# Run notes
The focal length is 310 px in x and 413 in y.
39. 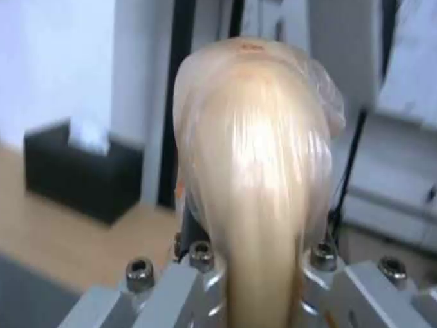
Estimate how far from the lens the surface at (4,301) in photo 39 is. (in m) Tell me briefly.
0.41 m, roughly.
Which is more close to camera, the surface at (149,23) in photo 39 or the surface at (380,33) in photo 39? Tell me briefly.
It's the surface at (149,23) in photo 39.
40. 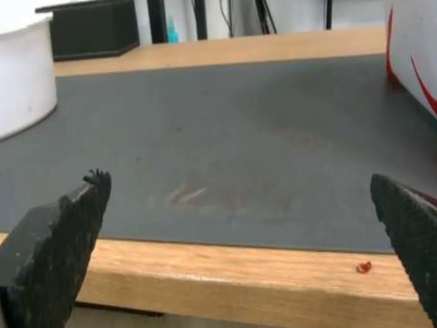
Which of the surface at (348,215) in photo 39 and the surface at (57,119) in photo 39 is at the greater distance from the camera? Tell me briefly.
The surface at (348,215) in photo 39, by depth.
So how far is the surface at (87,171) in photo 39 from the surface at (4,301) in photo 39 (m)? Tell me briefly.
Somewhere around 0.21 m.
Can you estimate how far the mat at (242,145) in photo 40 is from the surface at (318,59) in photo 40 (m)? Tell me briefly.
About 0.28 m, straight-line.
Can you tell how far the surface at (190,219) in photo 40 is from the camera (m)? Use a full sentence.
The camera is 0.22 m from the surface at (190,219) in photo 40.
